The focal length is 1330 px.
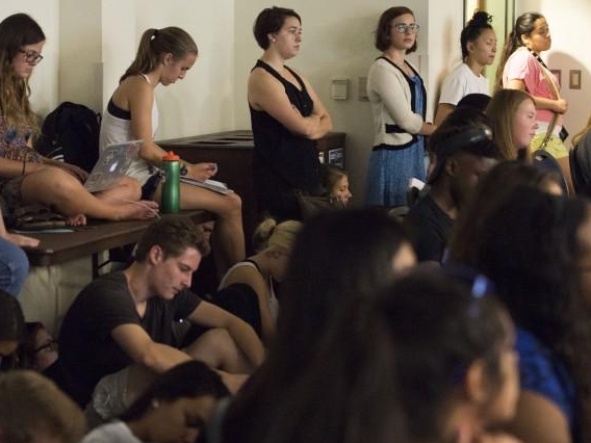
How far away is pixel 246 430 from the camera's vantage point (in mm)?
1933

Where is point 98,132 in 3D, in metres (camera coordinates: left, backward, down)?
(0.99, -6.65, -0.45)

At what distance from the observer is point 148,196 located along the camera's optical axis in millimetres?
6104

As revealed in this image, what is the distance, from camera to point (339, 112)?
8.16 metres

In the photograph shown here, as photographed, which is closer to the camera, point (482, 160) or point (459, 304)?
point (459, 304)

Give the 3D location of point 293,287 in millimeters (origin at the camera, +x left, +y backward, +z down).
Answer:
(3, -2124, 105)

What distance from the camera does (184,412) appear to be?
2614mm

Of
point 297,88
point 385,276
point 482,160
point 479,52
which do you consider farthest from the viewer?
point 479,52

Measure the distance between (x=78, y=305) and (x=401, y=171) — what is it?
3.80 m

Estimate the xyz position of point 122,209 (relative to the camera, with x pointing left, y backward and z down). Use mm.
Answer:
(732, -5602, -50)

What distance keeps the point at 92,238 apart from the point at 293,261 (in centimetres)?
298

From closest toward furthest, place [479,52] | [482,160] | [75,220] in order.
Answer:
[482,160]
[75,220]
[479,52]

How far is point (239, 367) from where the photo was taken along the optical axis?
4490mm

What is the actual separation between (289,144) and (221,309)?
2.20m

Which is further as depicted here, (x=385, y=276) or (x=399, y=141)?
(x=399, y=141)

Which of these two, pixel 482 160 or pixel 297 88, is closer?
pixel 482 160

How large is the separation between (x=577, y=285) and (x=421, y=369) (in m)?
0.90

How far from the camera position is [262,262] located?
4.88m

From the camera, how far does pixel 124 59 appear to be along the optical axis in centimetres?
697

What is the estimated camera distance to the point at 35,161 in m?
5.56

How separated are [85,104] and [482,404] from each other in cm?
534

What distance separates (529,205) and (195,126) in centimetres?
564

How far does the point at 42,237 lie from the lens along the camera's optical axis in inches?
198
